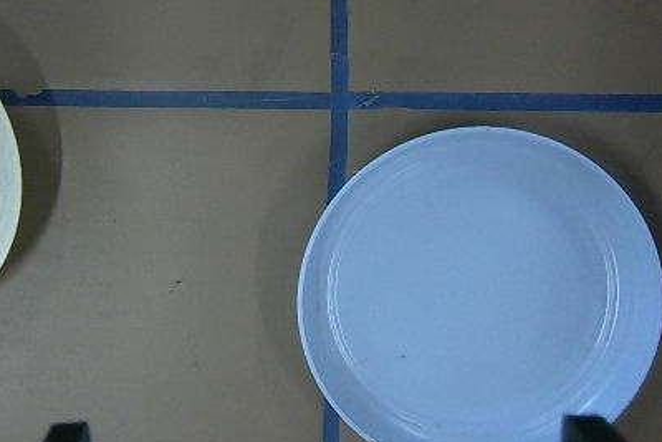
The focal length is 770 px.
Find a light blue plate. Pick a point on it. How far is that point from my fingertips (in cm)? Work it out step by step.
Where the fingertips would meet: at (321, 436), depth ≈ 16.0 cm
Light blue plate: at (480, 282), depth ≈ 44.6 cm
Ahead = object depth − fingertip depth = 44.6 − 16.0 = 28.6 cm
Right of the fingertips ≈ 11.3 cm
Down from the fingertips ≈ 1.4 cm
Total distance = √(ahead² + right² + down²) = √(28.6² + 11.3² + 1.4²) = 30.8 cm
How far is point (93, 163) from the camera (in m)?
0.46
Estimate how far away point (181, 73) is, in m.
0.45
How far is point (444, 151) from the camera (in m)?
0.43
